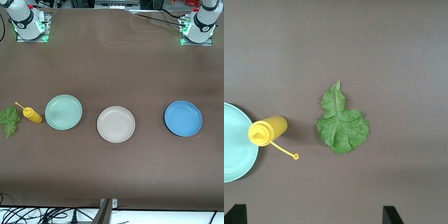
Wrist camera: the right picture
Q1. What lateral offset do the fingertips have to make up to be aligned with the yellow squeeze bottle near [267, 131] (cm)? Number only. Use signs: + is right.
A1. -10.2

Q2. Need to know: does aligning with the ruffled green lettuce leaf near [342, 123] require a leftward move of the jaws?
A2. No

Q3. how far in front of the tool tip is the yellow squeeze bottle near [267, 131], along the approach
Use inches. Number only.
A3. 10.2

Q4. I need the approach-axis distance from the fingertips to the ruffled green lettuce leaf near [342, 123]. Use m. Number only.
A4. 0.395

